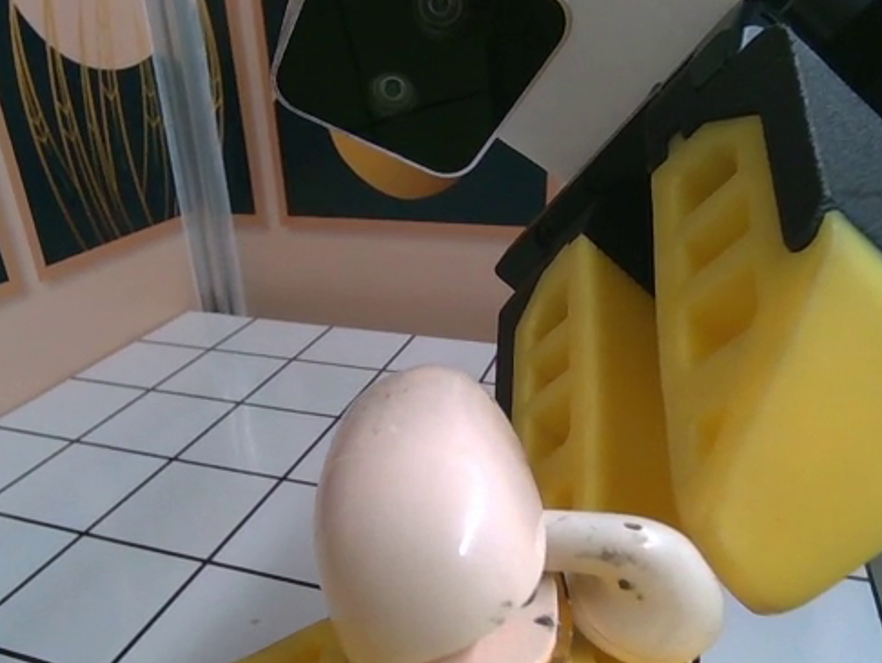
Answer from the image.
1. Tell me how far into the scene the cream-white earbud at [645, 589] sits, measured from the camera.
It's about 68 millimeters away.
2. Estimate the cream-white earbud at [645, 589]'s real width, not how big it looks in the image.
I'd put it at 15 millimeters.
